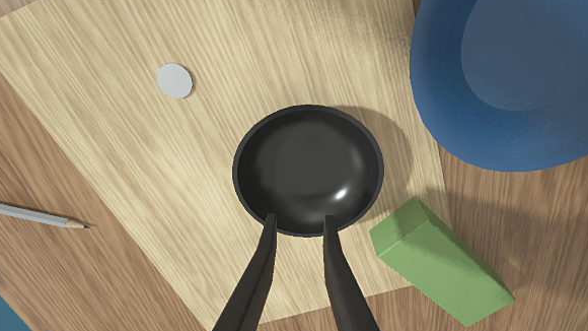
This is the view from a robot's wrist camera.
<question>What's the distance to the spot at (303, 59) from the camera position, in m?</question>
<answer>Approx. 0.19 meters.</answer>
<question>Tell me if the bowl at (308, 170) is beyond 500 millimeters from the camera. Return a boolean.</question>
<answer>False</answer>
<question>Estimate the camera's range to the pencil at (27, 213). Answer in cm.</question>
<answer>Approx. 23 centimeters.</answer>
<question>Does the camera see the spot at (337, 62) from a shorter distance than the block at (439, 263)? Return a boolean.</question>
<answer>True</answer>
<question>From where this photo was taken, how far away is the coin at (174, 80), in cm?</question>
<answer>Approx. 19 centimeters.</answer>
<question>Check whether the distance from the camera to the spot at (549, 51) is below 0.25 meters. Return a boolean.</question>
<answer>True</answer>
